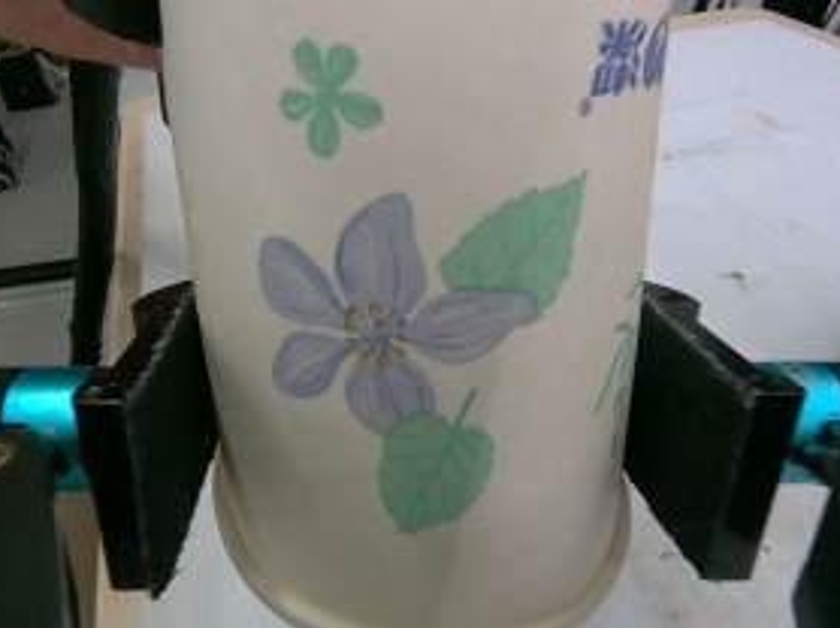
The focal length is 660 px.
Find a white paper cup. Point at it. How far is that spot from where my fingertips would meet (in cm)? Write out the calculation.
Where the fingertips would meet: at (407, 412), depth ≈ 11.2 cm
White paper cup: at (415, 137), depth ≈ 6.5 cm
Ahead = object depth − fingertip depth = 6.5 − 11.2 = -4.7 cm
Right of the fingertips ≈ -0.3 cm
Down from the fingertips ≈ -3.1 cm
Distance = √(ahead² + right² + down²) = √((-4.7)² + (-0.3)² + (-3.1)²) = 5.6 cm
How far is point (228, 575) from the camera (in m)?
0.195
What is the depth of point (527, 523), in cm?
8.4
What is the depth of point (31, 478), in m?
0.067
